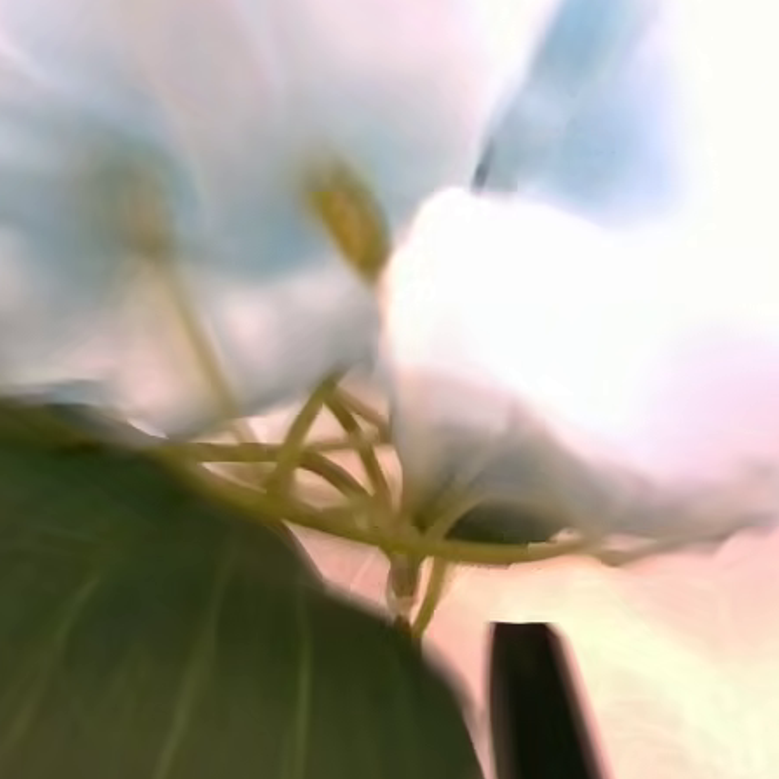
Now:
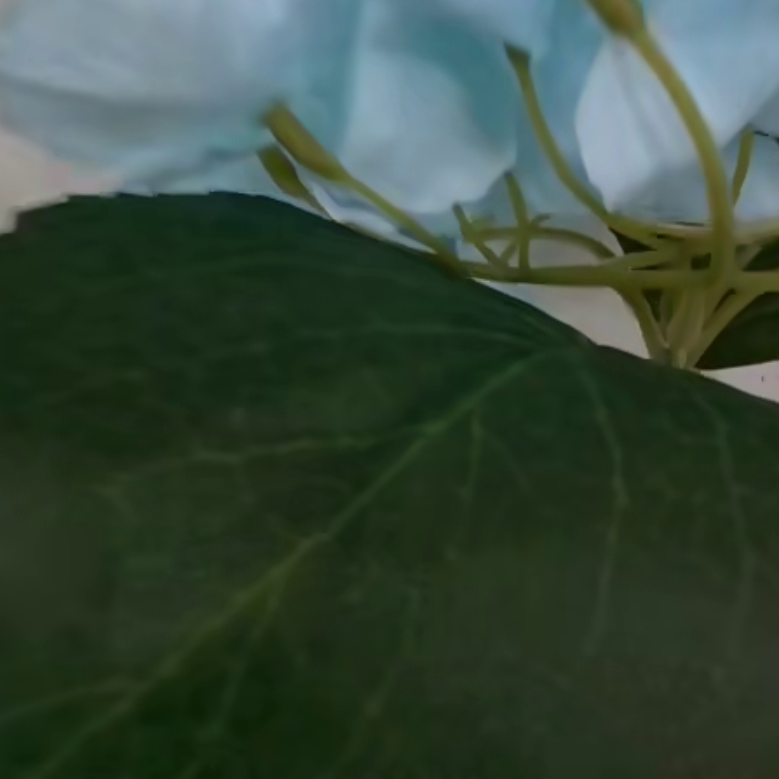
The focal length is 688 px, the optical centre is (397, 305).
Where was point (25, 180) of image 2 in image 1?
out of view
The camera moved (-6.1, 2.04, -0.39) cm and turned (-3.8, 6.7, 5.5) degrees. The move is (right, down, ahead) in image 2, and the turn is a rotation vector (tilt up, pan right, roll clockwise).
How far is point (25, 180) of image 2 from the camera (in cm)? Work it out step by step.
Same point in image 1: out of view, so can't triangulate
Estimated depth ≈ 16.4 cm
